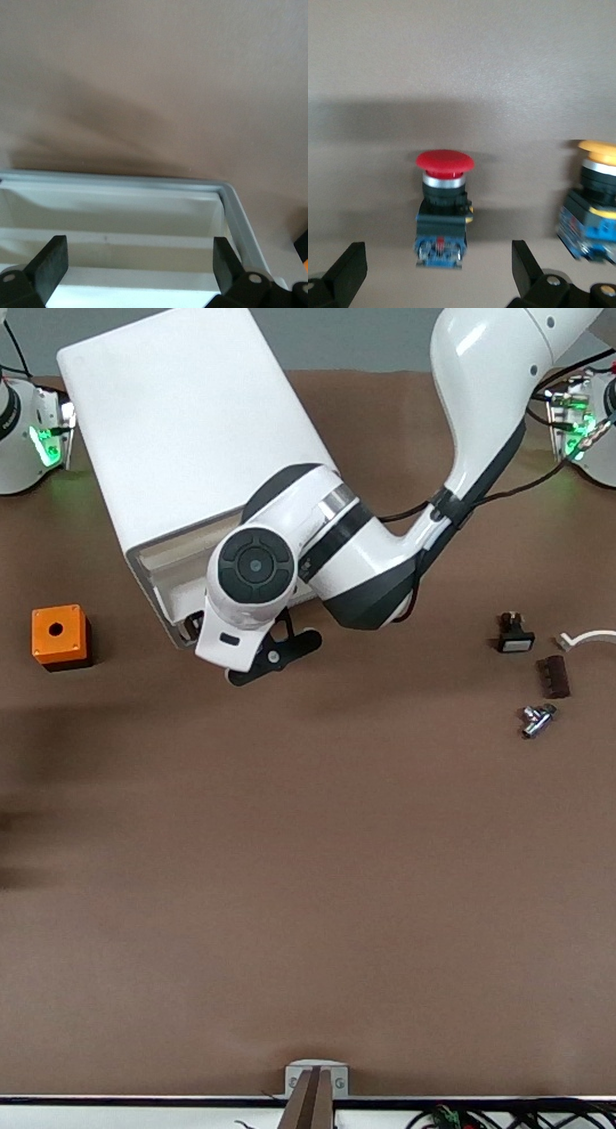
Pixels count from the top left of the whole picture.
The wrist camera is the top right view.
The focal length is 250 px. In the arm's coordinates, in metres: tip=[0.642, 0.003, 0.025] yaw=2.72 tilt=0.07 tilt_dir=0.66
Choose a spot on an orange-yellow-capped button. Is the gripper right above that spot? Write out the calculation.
Orange-yellow-capped button: at (603, 205)
Going straight down, the gripper lands at: (439, 243)
Offset right in the image ≈ 0.104 m
Offset up in the image ≈ 0.029 m
Image right, in the arm's axes = (cos(yaw), sin(yaw)) = (cos(2.72), sin(2.72)) = (-0.912, 0.409)
Image up, in the arm's axes = (-sin(yaw), cos(yaw)) = (-0.409, -0.912)
Move = offset right × image right + offset up × image up = 0.104 × (-0.912, 0.409) + 0.029 × (-0.409, -0.912) = (-0.107, 0.016) m
Target = tip + move = (0.642, 0.003) + (-0.107, 0.016) = (0.535, 0.019) m
Length of the move = √((-0.107)² + 0.016²) = 0.108 m
Lined up (within 0.02 m)? 0.108 ≥ 0.02, so no
